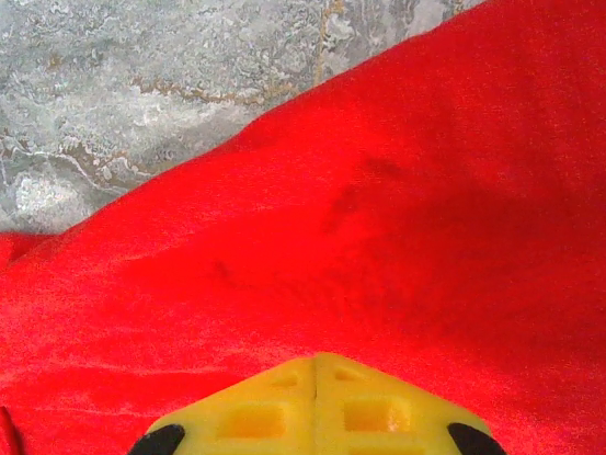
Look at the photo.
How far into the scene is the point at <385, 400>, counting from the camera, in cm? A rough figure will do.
Around 7 cm.
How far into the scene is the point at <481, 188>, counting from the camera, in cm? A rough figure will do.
Estimated at 10 cm.
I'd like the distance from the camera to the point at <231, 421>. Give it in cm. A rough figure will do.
Maybe 7 cm.
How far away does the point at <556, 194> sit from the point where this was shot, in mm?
94 mm, roughly.
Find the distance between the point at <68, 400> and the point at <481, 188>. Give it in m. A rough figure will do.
Just about 0.22 m.
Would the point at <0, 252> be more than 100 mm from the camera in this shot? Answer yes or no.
yes
